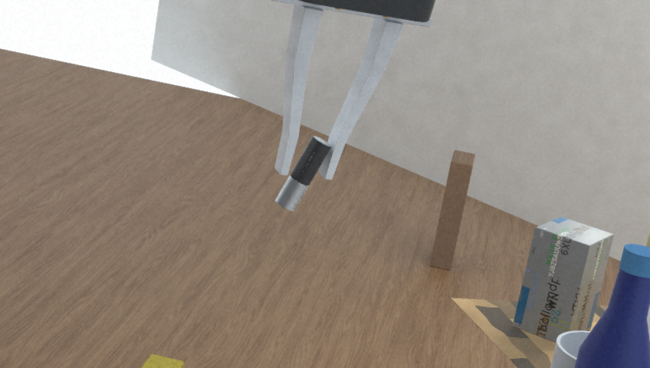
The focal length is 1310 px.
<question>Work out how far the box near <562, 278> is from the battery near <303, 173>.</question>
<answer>0.66 metres.</answer>
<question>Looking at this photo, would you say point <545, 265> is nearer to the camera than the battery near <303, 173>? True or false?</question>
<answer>False.</answer>
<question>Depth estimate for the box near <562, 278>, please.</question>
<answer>1.44 metres.</answer>
